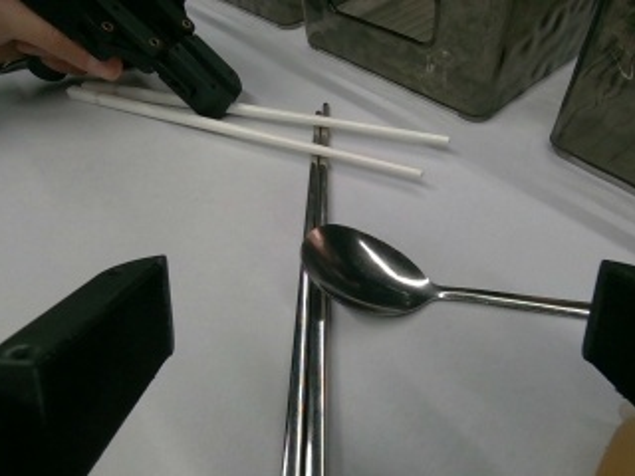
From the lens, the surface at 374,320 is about 15.7 cm away.
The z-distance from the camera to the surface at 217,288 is 17.6 cm.
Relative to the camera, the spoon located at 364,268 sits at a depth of 15.5 cm.
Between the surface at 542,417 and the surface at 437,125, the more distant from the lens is the surface at 437,125.
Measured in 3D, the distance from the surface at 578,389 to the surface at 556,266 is 4.8 cm.
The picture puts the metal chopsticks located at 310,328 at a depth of 15.7 cm.
